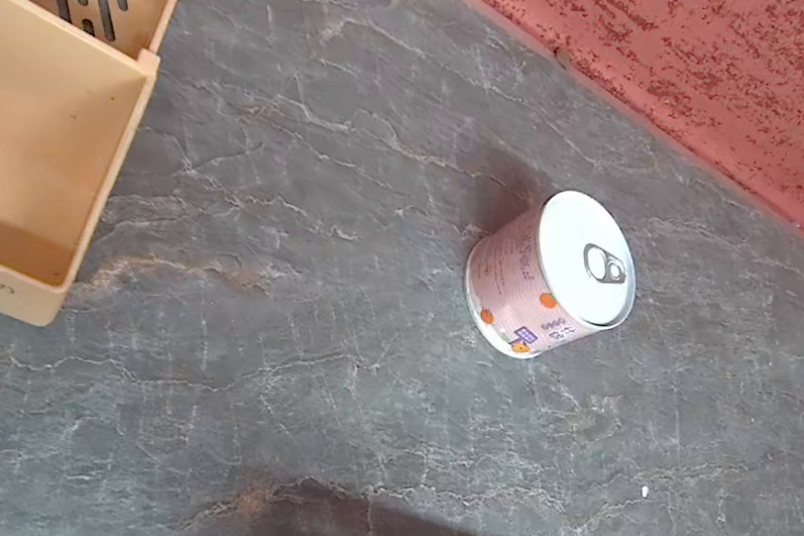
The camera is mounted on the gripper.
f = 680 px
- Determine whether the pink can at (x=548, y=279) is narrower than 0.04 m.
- no
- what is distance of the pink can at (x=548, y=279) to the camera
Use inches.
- ~14.0 in
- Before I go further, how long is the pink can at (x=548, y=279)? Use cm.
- ~9.6 cm
